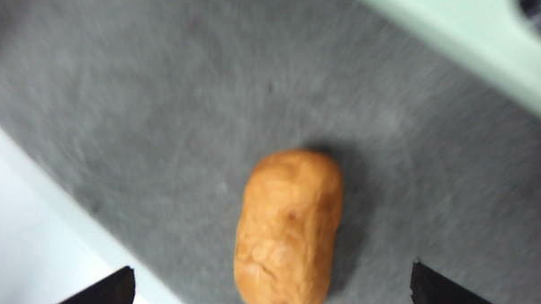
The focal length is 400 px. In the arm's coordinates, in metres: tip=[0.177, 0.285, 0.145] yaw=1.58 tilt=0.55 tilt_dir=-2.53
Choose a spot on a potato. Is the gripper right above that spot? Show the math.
Potato: at (290, 216)
Spot straight below the gripper: (327, 253)
Offset right in the image ~ -0.015 m
Offset up in the image ~ 0.018 m
Image right, in the arm's axes = (cos(yaw), sin(yaw)) = (cos(1.58), sin(1.58)) = (-0.009, 1.000)
Image up, in the arm's axes = (-sin(yaw), cos(yaw)) = (-1.000, -0.009)
Move = offset right * image right + offset up * image up = -0.015 * (-0.009, 1.000) + 0.018 * (-1.000, -0.009) = (-0.018, -0.015) m
Goal = tip + move = (0.177, 0.285) + (-0.018, -0.015) = (0.159, 0.270) m
Distance to move = sqrt((-0.018)**2 + (-0.015)**2) = 0.023 m
Lined up (within 0.02 m)? 0.023 >= 0.02, so no
